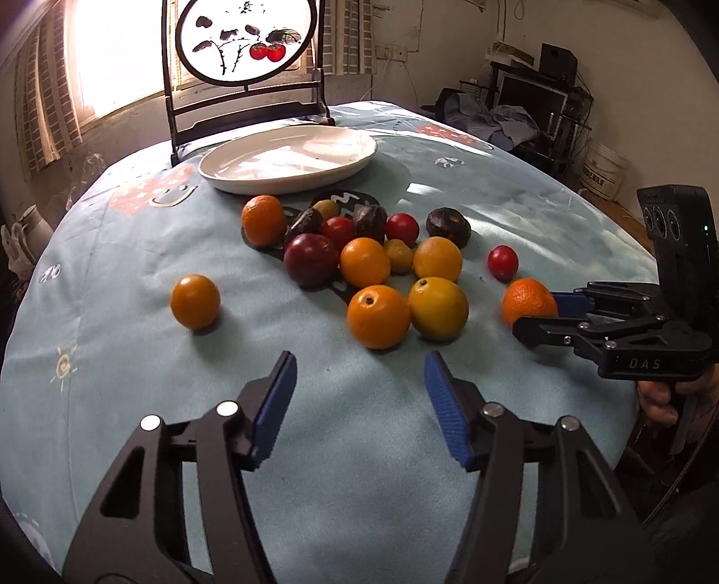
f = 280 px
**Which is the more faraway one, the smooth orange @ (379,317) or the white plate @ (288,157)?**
The white plate.

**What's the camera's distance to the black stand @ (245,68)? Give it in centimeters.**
Approx. 41 cm.

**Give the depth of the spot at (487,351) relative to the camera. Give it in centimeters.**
Approx. 17 cm.

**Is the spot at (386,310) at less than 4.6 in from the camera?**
Nope.

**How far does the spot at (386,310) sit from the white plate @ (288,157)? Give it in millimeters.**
Approx. 334 mm.

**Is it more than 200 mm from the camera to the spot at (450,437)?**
Nope.

